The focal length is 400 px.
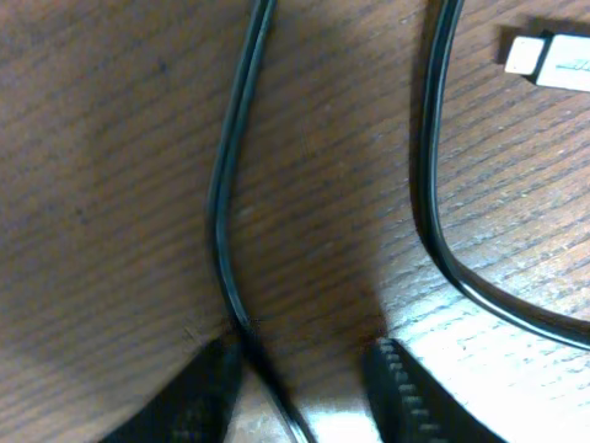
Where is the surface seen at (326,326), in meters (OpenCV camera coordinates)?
(0.008, 0.025, 0.095)

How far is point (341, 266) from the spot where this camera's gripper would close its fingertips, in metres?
0.03

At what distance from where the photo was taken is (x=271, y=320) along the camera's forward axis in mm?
95

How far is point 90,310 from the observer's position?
97 millimetres

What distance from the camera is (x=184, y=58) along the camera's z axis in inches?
3.39

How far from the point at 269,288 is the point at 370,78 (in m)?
0.05

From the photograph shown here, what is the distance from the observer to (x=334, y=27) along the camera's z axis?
84mm

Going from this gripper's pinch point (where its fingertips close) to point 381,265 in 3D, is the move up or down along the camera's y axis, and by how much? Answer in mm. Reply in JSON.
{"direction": "up", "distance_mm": 24}

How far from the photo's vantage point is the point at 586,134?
0.282 ft

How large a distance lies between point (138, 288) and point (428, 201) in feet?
0.23

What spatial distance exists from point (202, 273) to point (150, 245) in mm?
14

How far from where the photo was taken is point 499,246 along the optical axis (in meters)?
0.09

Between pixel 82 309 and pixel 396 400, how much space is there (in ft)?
0.24

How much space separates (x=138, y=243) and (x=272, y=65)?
1.98 inches

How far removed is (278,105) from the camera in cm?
8.7

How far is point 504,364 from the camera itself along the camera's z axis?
9.5 centimetres

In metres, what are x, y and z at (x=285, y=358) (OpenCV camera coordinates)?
(-0.002, 0.033, 0.097)

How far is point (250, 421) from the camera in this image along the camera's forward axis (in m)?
0.10

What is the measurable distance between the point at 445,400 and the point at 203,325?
57 mm

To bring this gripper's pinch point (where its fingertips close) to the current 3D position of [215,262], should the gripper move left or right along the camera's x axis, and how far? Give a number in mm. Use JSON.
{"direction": "left", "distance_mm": 19}

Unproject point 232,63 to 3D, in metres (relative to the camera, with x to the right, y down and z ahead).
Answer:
(-0.013, -0.034, 0.086)

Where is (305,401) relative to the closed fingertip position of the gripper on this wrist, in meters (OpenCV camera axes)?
(0.002, 0.011, 0.004)
